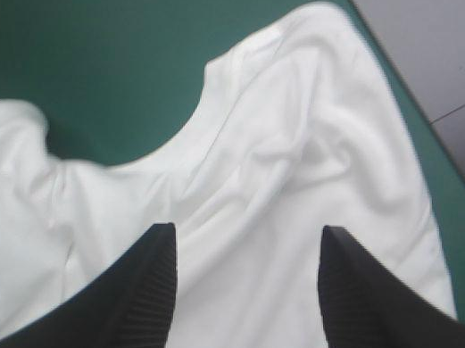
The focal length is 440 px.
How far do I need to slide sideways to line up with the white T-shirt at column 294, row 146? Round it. 3 cm right, approximately.
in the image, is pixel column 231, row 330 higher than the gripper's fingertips No.
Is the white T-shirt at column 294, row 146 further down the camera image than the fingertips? No.
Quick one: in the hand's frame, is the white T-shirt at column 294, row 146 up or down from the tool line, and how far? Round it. Move 3 cm down.
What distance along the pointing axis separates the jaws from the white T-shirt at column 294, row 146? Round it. The white T-shirt at column 294, row 146 is 16 cm ahead.
